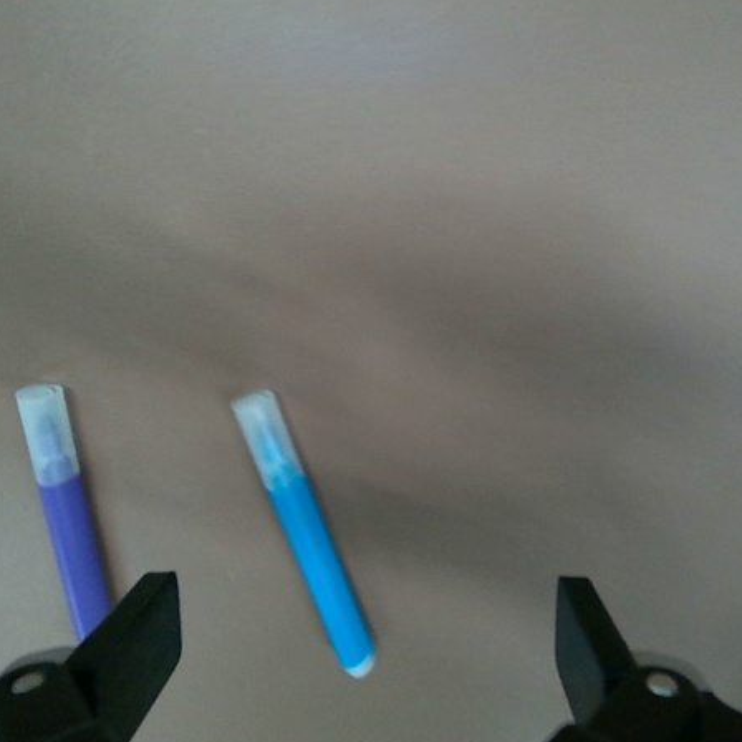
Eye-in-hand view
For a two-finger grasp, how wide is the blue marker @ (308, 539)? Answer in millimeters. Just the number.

16

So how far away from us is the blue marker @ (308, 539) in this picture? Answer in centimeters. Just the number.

24.9

